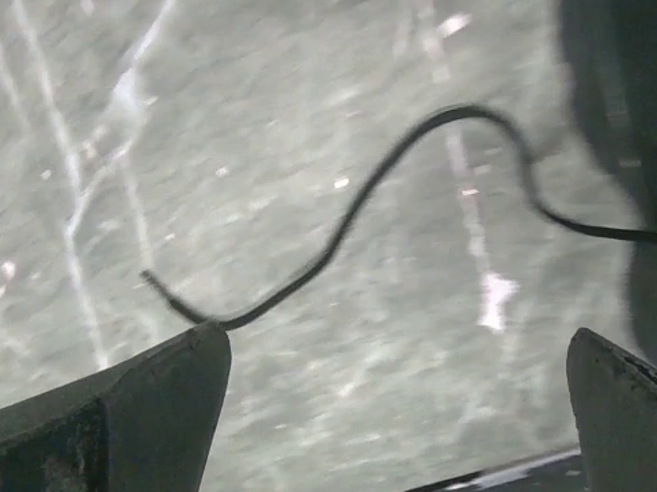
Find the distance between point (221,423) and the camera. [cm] It's 31.6 centimeters away.
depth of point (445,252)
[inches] Approximately 10.4 inches.
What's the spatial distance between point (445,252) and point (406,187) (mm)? approx 38 millimeters
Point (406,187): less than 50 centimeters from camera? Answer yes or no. yes
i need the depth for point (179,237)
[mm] I'd say 260 millimeters.
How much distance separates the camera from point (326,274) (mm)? Estimated at 270 millimeters.
